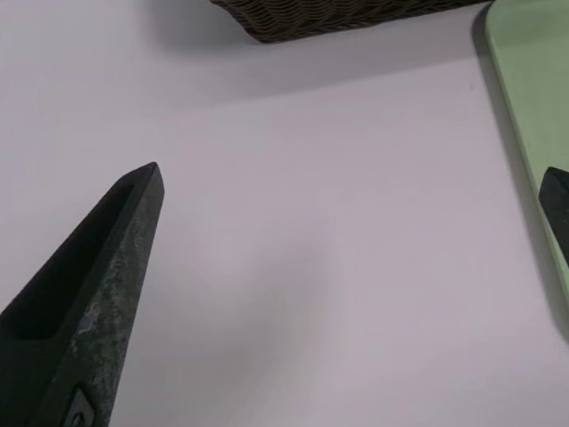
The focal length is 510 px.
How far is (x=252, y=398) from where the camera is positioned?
0.30 m

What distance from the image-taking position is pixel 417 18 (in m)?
0.38

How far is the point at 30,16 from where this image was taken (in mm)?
471

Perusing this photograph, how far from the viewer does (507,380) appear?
0.892 feet

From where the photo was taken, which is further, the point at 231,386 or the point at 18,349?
the point at 231,386

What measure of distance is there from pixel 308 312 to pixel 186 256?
91mm

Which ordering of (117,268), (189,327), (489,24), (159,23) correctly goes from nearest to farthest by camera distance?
(117,268)
(189,327)
(489,24)
(159,23)

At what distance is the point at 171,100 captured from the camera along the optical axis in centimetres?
39.7

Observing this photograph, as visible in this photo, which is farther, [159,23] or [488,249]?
[159,23]

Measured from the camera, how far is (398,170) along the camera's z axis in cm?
33.4

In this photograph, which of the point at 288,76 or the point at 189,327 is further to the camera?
the point at 288,76

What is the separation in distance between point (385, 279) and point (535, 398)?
0.10 metres

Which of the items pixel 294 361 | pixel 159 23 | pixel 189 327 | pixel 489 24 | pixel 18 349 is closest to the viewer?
pixel 18 349

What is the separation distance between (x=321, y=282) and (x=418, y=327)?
6.4cm

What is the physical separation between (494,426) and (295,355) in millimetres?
115

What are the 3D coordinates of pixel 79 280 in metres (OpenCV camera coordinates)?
(-0.034, 0.011, 0.088)

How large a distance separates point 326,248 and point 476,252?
9.2cm

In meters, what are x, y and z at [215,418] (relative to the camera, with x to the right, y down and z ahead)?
(-0.039, 0.117, 0.297)

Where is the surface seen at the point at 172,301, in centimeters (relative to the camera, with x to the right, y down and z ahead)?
(-7.1, 5.6, 33.2)

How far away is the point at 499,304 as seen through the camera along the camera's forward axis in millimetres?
288

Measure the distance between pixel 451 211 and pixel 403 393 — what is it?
114 mm

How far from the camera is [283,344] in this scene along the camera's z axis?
30.6 cm

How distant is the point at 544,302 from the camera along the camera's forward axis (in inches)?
11.11
